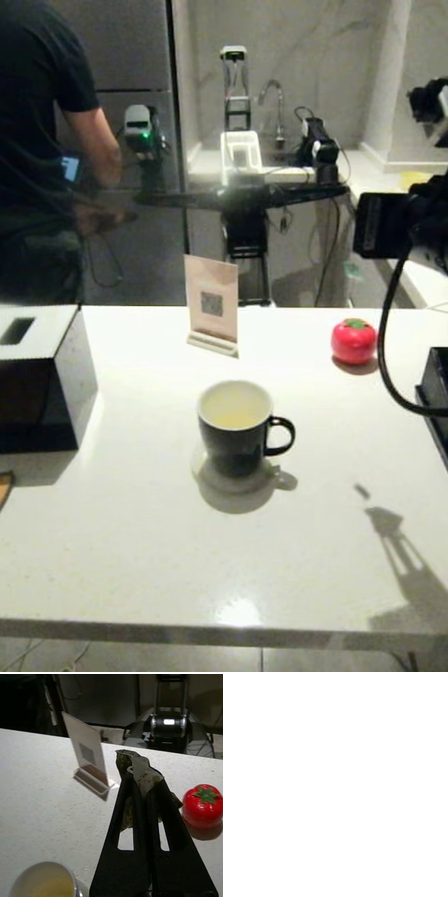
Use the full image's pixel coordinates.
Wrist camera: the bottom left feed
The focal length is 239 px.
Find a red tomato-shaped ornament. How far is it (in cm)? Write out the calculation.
Position in the image: (204, 805)
Edges: (202, 830), (204, 784)
Size in the image = √((204 − 202)² + (830 − 784)²) = 46 px
Actual size ≈ 8.2 cm
Depth = focal length × actual size / size in the image = 239 × 8.2 / 46 = 42.6 cm
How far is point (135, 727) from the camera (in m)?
1.683
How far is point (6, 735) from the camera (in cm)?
68.4
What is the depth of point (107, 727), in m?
2.016
